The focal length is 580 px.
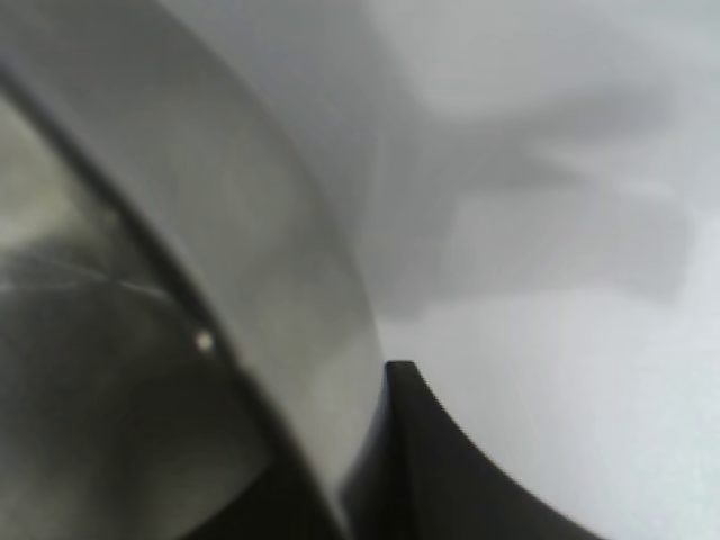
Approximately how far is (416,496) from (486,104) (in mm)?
96

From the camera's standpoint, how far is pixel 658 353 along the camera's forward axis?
0.473ft

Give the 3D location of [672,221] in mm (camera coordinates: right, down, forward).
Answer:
(71, -8, 135)

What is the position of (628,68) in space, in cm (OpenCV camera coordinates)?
(5.8, -4.2, 12.9)

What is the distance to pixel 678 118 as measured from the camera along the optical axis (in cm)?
12.9

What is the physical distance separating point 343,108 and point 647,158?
7.3cm

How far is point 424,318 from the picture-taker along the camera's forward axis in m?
0.157

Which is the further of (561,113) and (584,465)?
(584,465)

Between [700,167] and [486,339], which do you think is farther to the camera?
[486,339]

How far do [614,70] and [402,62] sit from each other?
0.048 meters

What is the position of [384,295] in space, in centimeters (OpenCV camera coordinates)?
(0.6, 1.0, 15.8)

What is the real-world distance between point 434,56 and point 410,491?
0.332ft

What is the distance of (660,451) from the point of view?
15.1 cm

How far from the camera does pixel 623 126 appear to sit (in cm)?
13.2

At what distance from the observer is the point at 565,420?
0.509ft

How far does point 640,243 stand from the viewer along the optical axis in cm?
13.8

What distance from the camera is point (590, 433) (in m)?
0.154

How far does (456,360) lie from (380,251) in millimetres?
37

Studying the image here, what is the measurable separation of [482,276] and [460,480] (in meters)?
0.080

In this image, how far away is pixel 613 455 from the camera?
6.08 inches
